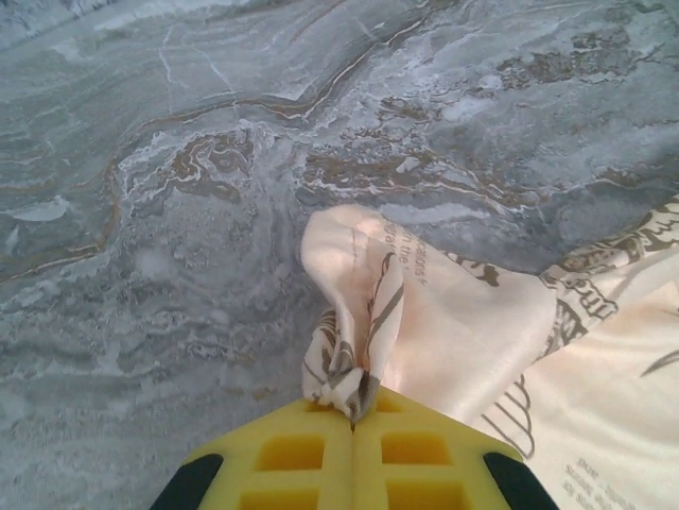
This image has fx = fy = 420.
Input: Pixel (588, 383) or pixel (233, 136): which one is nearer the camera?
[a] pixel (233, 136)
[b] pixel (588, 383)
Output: b
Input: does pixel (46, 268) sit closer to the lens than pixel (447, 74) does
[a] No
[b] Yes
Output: b
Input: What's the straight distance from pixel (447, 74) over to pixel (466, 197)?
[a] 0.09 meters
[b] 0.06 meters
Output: a
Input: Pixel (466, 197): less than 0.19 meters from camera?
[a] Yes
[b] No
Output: b
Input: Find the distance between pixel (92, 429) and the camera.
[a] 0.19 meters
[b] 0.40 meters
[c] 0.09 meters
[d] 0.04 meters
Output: a
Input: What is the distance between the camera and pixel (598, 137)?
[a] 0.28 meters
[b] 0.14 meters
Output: a
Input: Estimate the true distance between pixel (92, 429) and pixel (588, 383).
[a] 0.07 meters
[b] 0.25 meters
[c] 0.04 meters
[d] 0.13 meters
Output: b
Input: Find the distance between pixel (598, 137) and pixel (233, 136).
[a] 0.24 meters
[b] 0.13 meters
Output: a
